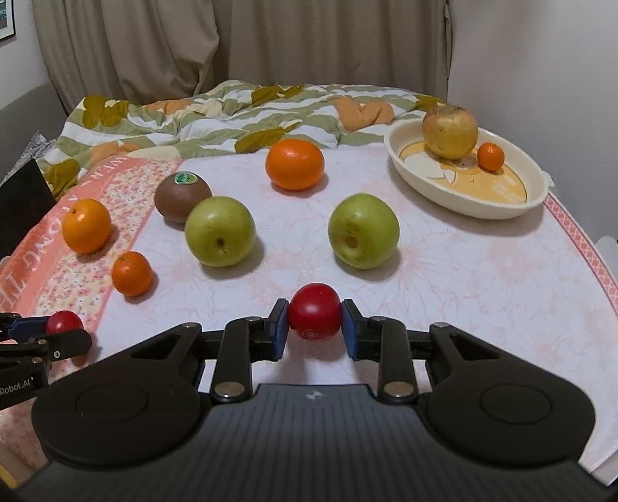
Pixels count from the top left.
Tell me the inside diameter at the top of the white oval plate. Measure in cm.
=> 18
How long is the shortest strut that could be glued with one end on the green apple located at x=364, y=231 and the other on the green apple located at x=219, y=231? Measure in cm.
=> 5
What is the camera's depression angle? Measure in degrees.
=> 47
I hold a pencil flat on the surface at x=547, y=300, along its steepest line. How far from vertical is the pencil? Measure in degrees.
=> 90
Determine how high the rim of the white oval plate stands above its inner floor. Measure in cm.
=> 3
